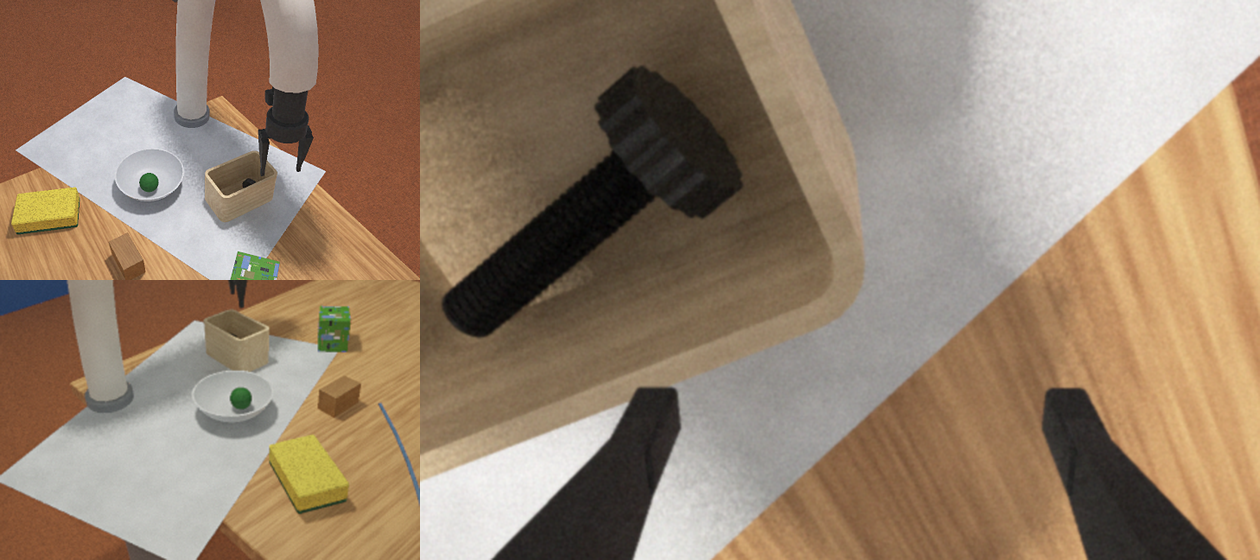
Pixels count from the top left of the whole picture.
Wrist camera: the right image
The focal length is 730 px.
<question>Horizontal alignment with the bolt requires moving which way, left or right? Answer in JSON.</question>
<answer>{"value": "left"}</answer>
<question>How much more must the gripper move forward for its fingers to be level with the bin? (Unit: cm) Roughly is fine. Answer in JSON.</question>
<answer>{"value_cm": 9}</answer>
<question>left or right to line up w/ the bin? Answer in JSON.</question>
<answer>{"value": "left"}</answer>
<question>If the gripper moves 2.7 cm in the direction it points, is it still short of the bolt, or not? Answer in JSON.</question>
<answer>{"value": true}</answer>
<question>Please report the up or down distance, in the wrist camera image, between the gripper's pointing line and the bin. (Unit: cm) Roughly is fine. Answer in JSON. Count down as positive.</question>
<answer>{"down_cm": -3}</answer>
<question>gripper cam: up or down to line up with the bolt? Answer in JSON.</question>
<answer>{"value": "up"}</answer>
